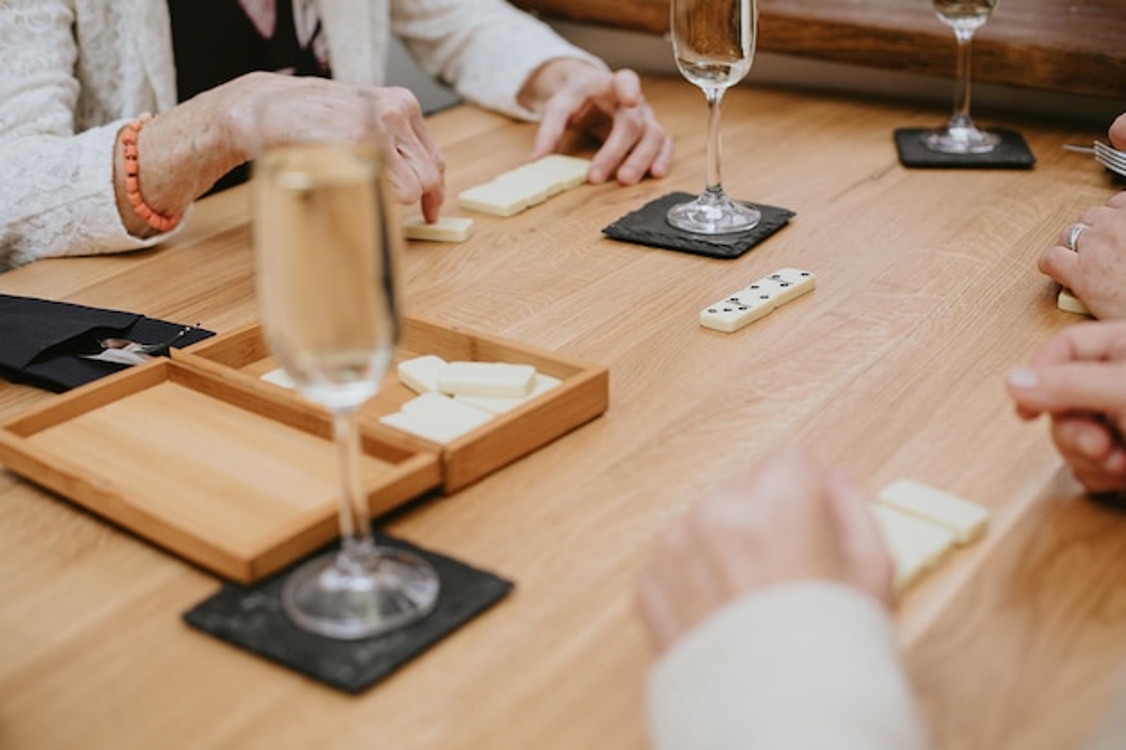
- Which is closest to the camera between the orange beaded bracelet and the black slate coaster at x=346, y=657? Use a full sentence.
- Looking at the orange beaded bracelet and the black slate coaster at x=346, y=657, the camera sits closer to the black slate coaster.
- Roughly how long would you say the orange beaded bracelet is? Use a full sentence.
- A ruler laid along the orange beaded bracelet would read about 7.0 cm.
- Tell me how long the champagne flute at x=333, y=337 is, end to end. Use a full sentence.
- The longest measurement of the champagne flute at x=333, y=337 is around 20.7 cm.
